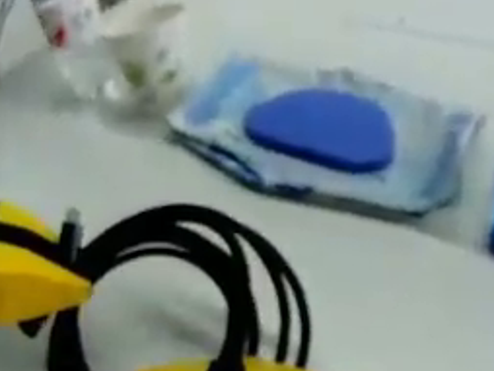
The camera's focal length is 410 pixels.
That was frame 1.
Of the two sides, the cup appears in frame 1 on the left.
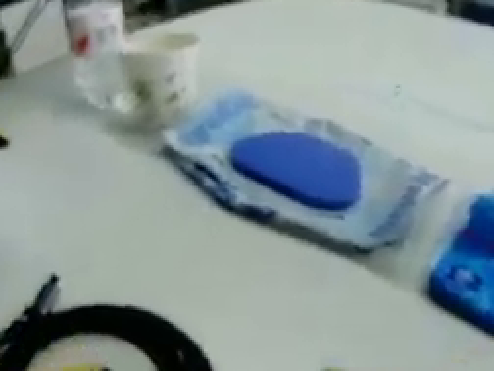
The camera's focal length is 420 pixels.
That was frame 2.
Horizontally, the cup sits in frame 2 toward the left.
